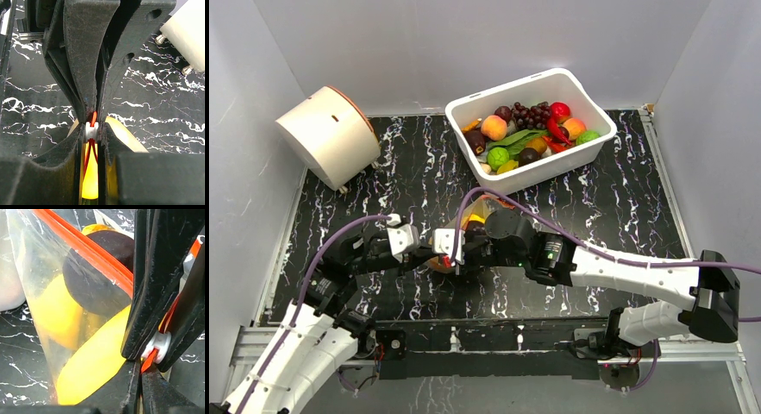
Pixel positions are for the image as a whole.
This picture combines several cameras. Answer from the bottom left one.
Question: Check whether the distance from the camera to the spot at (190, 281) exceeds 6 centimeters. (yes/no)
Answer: yes

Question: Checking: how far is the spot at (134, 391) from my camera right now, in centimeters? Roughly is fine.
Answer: 10 centimeters

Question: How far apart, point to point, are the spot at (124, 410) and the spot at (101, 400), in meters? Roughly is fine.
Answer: 0.01 meters

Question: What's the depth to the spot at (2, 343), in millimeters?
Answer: 436 millimeters

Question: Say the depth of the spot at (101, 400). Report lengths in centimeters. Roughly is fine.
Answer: 9 centimeters

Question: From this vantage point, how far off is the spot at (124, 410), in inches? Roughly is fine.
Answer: 3 inches

